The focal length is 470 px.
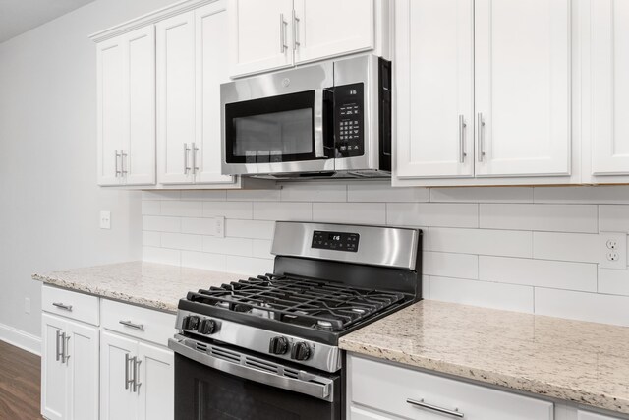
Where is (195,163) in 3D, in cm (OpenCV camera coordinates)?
(-59, -23, 236)

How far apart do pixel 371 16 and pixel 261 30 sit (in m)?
0.52

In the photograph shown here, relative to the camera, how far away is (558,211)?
5.49ft

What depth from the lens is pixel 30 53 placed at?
3961 millimetres

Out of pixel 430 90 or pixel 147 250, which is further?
pixel 147 250

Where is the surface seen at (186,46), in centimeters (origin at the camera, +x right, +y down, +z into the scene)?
(-65, -82, 239)

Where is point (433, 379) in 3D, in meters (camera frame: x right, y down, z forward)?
(0.32, 0.46, 1.29)

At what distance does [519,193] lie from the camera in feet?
5.74

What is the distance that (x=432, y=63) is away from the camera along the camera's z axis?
5.35 ft

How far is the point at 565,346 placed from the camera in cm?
136

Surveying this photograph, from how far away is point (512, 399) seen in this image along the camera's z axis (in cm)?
118

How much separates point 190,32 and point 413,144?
1.35 metres

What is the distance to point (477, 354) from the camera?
1285 mm

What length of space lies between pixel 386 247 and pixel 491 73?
0.79 metres

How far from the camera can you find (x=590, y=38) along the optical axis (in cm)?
136

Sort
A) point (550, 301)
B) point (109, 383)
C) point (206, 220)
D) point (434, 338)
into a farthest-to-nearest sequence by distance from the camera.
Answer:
point (206, 220) → point (109, 383) → point (550, 301) → point (434, 338)

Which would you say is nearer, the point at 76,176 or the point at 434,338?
the point at 434,338

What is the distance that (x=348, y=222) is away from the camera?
2.16 meters

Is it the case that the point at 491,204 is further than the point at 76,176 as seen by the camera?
No

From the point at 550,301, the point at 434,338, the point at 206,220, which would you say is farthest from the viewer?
the point at 206,220

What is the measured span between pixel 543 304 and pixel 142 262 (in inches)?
91.7

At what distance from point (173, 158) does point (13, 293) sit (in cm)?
276

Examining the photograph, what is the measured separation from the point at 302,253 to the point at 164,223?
3.75 ft
